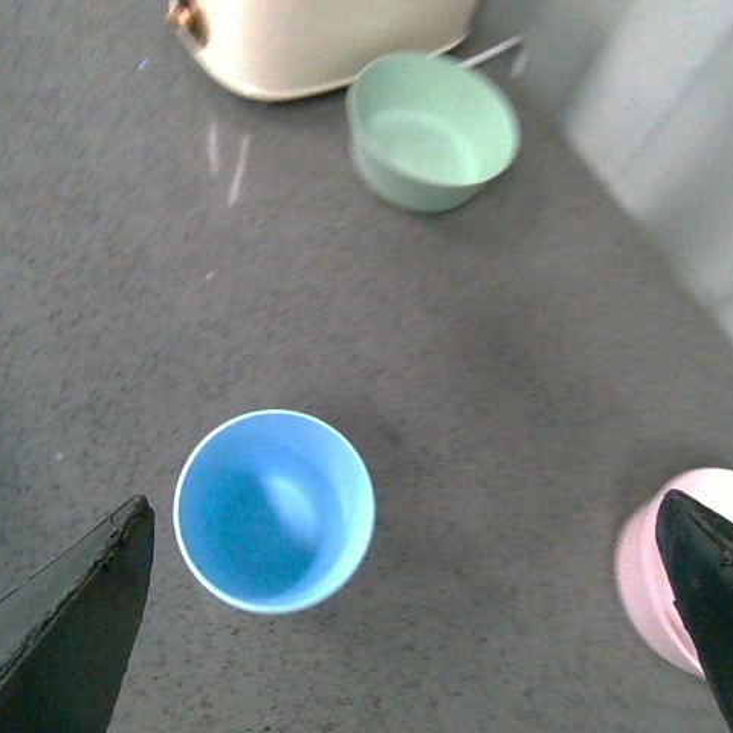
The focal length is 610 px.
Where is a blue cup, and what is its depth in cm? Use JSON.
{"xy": [272, 504], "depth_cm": 32.3}
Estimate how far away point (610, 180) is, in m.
0.50
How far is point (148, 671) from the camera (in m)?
0.28
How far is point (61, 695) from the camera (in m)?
0.07
